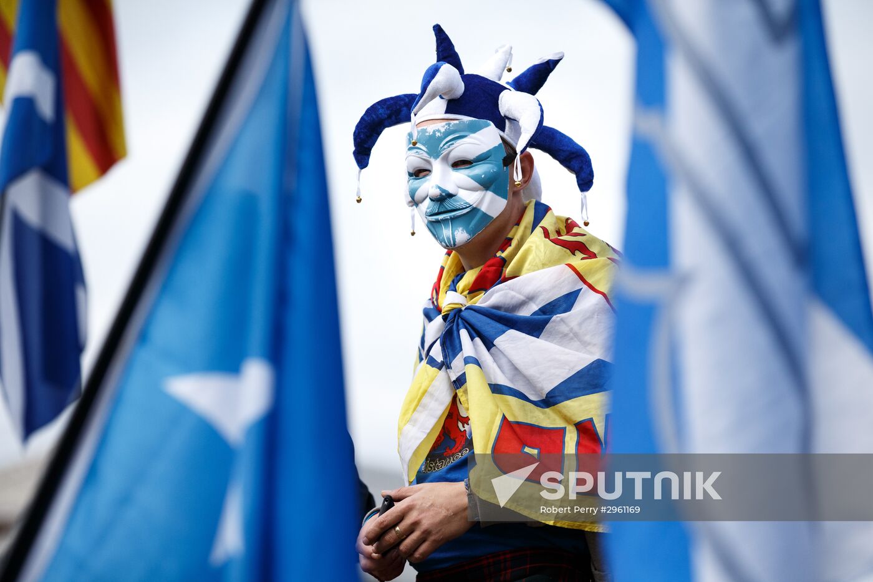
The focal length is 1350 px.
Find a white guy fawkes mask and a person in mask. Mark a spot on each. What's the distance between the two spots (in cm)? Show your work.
White guy fawkes mask: pixel (458, 178), depth ~ 225.5 cm
Person in mask: pixel (494, 326), depth ~ 214.8 cm
Gap across the image ~ 25.0 cm
Depth gap = 225.5 - 214.8 = 10.7 cm
Straight-line distance = sqrt(gap across the image**2 + depth gap**2) = sqrt(25.0**2 + 10.7**2) = 27.2 cm
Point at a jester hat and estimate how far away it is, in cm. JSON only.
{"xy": [477, 105], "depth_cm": 231.2}
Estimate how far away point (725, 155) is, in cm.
148.8
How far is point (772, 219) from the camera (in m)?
1.485
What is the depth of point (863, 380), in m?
1.505
